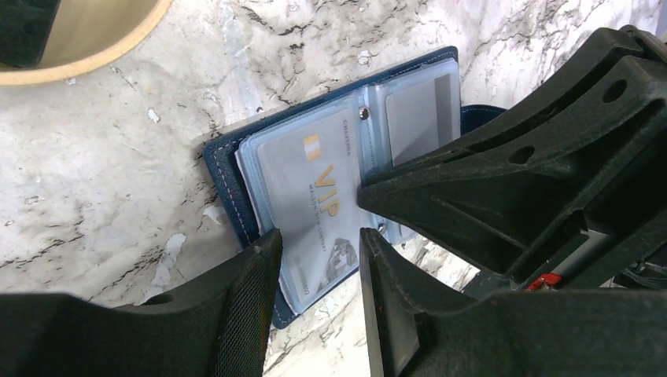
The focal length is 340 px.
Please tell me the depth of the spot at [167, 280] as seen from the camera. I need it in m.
0.135
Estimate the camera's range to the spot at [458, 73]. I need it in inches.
7.7
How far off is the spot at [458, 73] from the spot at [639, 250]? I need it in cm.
12.3
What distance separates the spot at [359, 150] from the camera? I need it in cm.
17.0
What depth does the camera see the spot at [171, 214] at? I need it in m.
0.129
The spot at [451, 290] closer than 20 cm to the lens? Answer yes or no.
yes
